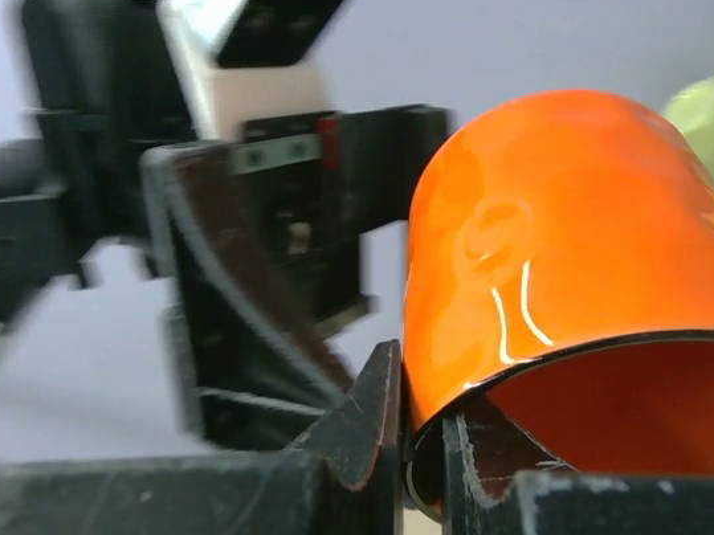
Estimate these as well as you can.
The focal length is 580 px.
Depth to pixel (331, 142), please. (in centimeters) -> ~22.1 cm
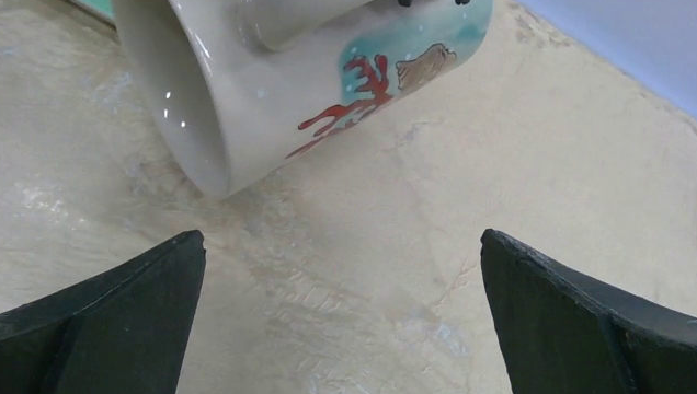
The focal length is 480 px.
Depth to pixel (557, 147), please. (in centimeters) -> ~38.5 cm
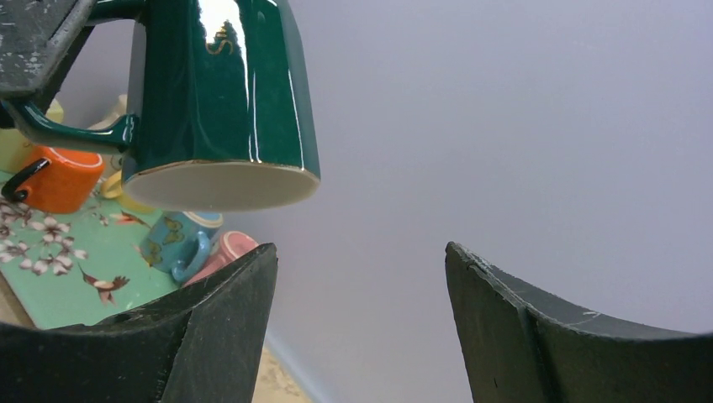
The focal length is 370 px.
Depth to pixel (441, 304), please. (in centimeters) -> ~59.2 cm
